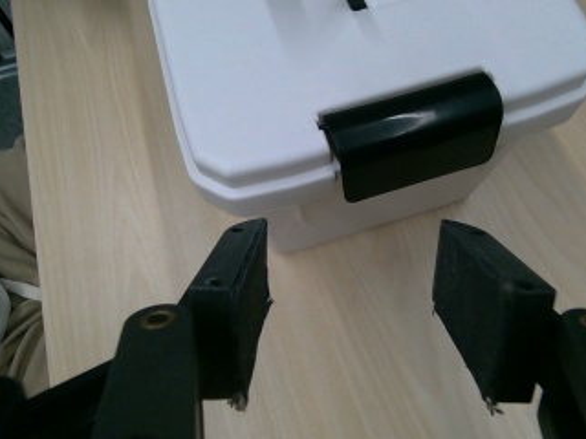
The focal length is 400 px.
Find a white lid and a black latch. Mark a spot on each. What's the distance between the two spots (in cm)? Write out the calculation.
White lid: at (273, 61), depth: about 16.3 cm
Black latch: at (416, 136), depth: about 14.9 cm
Offset in the image plane: about 6.4 cm
Depth offset = 16.3 - 14.9 = 1.4 cm
Straight-line distance = sqrt(offset in the image plane^2 + depth offset^2) = sqrt(6.4^2 + 1.4^2) = 6.6 cm
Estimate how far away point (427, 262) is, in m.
0.280
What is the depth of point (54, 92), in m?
0.342
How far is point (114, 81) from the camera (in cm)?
34.1
